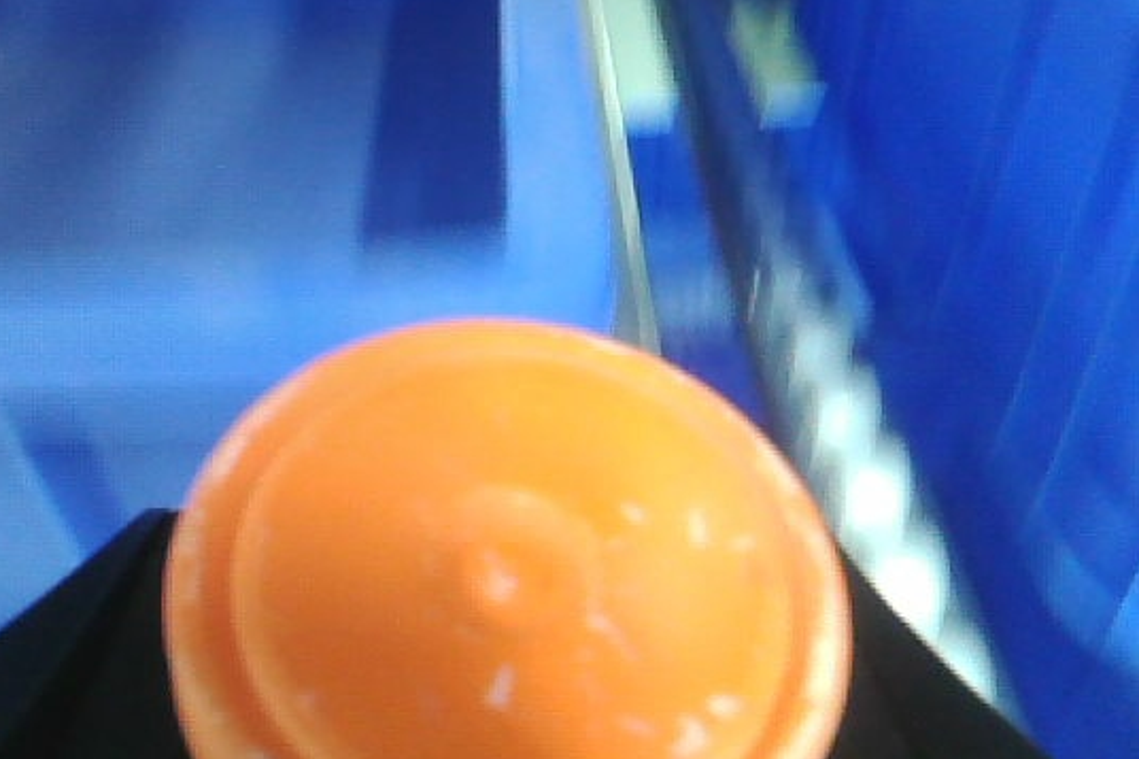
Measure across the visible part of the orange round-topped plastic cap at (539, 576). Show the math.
Real span ≈ 5.2 cm
Opposite edges: (166, 576), (840, 576)
Apparent span = 840 − 166 = 674 px
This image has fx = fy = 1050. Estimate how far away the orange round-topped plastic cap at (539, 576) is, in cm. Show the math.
Depth = focal length × real span ÷ apparent span = 1050 × 5.2 ÷ 674 = 8.1 cm
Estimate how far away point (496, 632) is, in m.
0.075
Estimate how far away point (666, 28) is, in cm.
65.5
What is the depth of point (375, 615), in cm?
7.7
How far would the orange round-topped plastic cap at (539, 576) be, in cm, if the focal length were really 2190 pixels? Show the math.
Depth = focal length × real span ÷ apparent span = 2190 × 5.2 ÷ 674 = 16.9 cm
